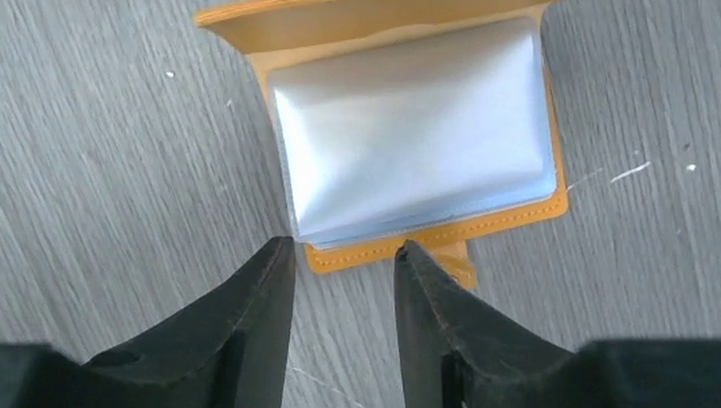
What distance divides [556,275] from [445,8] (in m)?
0.127

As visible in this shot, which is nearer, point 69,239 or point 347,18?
point 347,18

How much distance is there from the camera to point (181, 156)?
0.711ft

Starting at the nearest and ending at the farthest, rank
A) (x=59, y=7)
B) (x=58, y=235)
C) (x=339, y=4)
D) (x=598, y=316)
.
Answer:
(x=339, y=4)
(x=59, y=7)
(x=58, y=235)
(x=598, y=316)

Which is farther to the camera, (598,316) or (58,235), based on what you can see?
(598,316)

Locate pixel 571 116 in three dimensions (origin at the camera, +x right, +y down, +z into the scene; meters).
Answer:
(0.080, -0.034, 0.222)

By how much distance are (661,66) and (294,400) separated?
19.8cm

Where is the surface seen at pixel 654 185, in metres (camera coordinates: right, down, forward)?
(0.117, -0.007, 0.231)

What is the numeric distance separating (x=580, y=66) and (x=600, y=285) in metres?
0.090

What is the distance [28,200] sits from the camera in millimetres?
218

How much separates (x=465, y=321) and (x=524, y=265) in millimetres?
157

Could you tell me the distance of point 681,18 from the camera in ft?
0.702

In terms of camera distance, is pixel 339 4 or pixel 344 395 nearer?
pixel 339 4

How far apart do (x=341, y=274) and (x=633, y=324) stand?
12.5cm

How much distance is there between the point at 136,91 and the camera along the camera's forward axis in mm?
209

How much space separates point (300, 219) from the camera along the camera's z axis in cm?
19.9

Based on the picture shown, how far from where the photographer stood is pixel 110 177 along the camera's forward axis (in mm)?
217

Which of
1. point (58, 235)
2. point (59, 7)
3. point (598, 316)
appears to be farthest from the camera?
point (598, 316)

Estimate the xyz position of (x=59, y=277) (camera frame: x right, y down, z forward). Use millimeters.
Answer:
(-118, 29, 227)

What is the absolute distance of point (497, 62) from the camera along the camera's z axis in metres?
0.195

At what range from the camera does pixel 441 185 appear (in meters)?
0.203

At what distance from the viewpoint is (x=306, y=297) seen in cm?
23.5

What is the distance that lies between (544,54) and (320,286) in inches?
4.89
